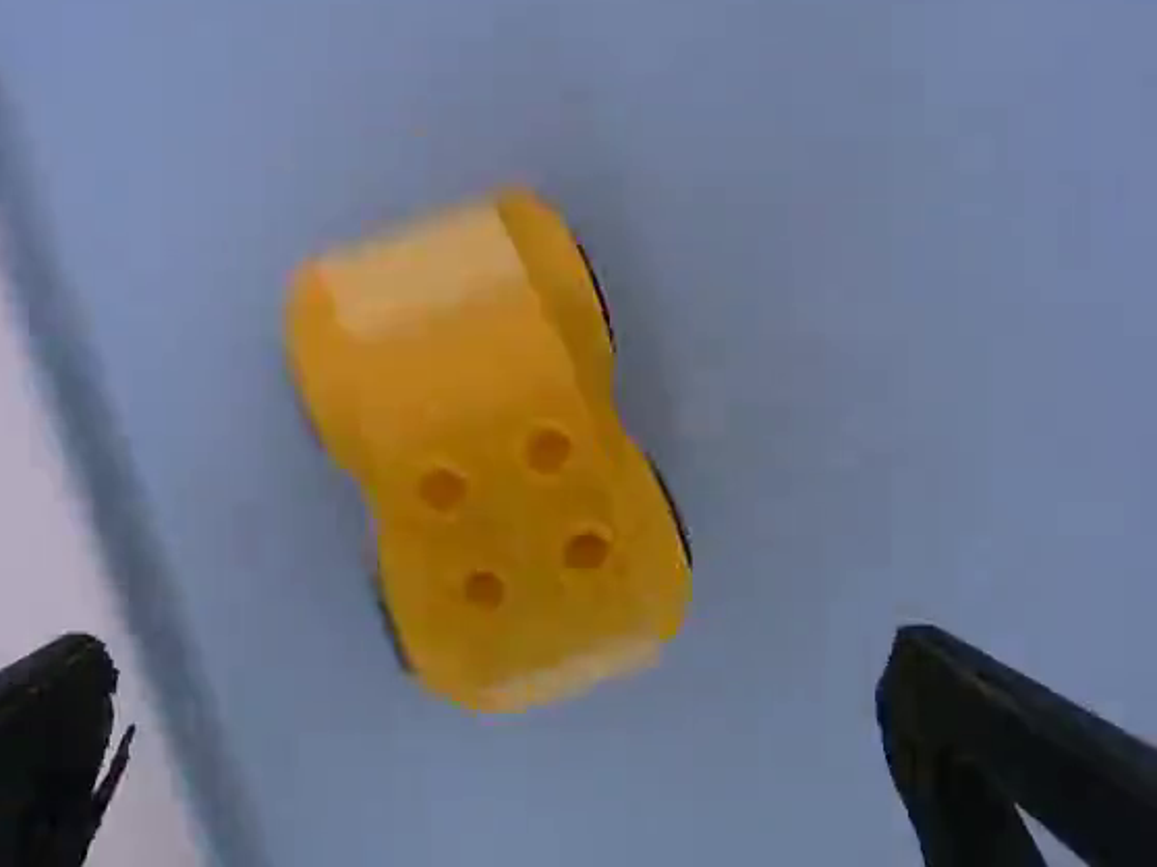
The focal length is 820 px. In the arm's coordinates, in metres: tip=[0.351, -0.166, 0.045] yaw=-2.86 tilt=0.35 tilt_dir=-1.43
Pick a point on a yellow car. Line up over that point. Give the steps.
Yellow car: at (448, 339)
Spot straight below the gripper: (483, 501)
Error right in the image ≈ -0.006 m
Error up in the image ≈ 0.038 m
Image right, in the arm's axes = (cos(yaw), sin(yaw)) = (cos(-2.86), sin(-2.86)) = (-0.961, -0.278)
Image up, in the arm's axes = (-sin(yaw), cos(yaw)) = (0.278, -0.961)
Move = error right · image right + error up · image up = -0.006 · (-0.961, -0.278) + 0.038 · (0.278, -0.961) = (0.016, -0.035) m
Goal = tip + move = (0.351, -0.166) + (0.016, -0.035) = (0.367, -0.201) m
Distance to move = √(0.016² + (-0.035)²) = 0.038 m
Already lined up (within 0.02 m)? 0.038 ≥ 0.02, so no
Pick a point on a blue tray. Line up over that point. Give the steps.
Blue tray: at (836, 115)
Spot straight below the gripper: (483, 501)
Error right in the image ≈ 0.074 m
Error up in the image ≈ 0.081 m
Image right, in the arm's axes = (cos(yaw), sin(yaw)) = (cos(-2.86), sin(-2.86)) = (-0.961, -0.278)
Image up, in the arm's axes = (-sin(yaw), cos(yaw)) = (0.278, -0.961)
Move = error right · image right + error up · image up = 0.074 · (-0.961, -0.278) + 0.081 · (0.278, -0.961) = (-0.049, -0.098) m
Goal = tip + move = (0.351, -0.166) + (-0.049, -0.098) = (0.302, -0.264) m
Distance to move = √((-0.049)² + (-0.098)²) = 0.110 m
Already lined up (within 0.02 m)? 0.110 ≥ 0.02, so no
